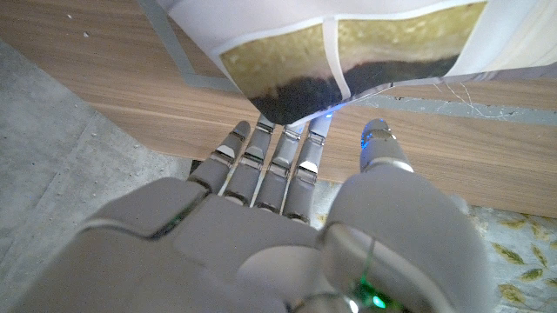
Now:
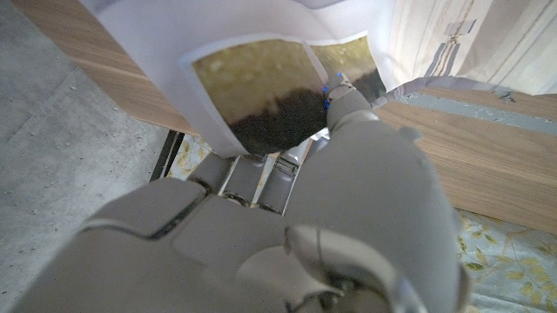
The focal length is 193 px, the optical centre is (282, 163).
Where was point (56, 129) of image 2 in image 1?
[81, 181]
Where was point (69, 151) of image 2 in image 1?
[96, 202]
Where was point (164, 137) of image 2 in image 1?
[187, 167]
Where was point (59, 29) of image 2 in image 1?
[77, 77]
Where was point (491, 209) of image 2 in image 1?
out of view
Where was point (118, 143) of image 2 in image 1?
[142, 180]
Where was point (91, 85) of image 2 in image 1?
[111, 127]
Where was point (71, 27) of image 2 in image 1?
[90, 74]
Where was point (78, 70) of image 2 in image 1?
[97, 115]
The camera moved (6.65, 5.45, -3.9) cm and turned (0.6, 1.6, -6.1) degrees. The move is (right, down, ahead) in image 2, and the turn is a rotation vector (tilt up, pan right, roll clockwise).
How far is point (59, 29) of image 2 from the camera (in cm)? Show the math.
Same point in image 1: (77, 77)
Lens distortion: small, but non-square pixels can throw off triangulation
Estimated depth ~ 29.7 cm
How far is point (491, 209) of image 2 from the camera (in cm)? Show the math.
Same point in image 1: out of view, so can't triangulate
Estimated depth ~ 41.2 cm
